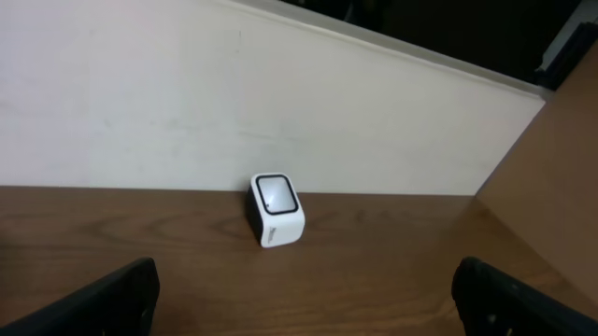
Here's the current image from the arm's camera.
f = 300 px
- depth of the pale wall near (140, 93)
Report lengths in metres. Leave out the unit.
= 0.473
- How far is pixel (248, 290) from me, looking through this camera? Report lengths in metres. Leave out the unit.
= 0.473
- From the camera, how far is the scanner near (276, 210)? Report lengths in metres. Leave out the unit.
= 0.552
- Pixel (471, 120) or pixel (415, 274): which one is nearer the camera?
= pixel (415, 274)
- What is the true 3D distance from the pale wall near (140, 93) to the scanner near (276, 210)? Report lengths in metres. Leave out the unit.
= 0.293
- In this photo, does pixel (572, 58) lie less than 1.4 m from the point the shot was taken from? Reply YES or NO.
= YES
